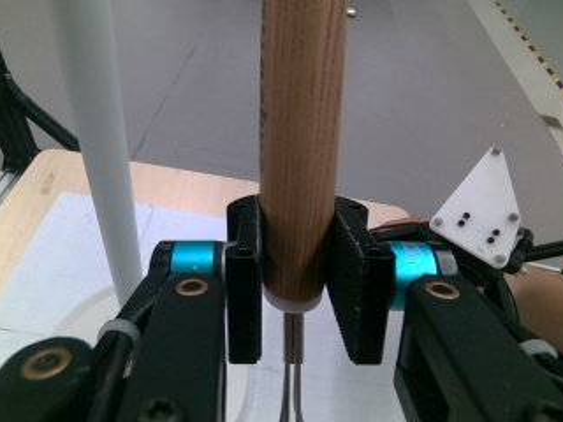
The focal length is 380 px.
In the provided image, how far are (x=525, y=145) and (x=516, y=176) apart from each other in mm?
301

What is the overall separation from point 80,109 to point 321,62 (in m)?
0.104

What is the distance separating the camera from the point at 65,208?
485mm

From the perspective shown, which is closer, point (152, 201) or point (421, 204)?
point (152, 201)

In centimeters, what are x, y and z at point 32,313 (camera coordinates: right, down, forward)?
(-26.7, 11.0, 39.0)

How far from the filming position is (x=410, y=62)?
93.40 inches

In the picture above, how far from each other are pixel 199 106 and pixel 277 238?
1689mm

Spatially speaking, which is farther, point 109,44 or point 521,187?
point 521,187

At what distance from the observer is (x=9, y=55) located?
167.3 cm

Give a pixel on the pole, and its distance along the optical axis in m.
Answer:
(102, 148), 0.156 m

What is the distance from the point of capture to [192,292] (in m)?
0.068

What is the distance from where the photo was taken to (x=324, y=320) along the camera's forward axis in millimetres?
457

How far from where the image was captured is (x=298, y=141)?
88 millimetres

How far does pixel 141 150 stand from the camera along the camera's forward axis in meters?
1.429

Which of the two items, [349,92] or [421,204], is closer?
[421,204]

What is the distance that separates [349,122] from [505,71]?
143.0 cm

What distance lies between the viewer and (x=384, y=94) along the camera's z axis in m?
2.064

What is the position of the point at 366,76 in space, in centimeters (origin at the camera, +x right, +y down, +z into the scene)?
(47.2, -75.2, 216.1)
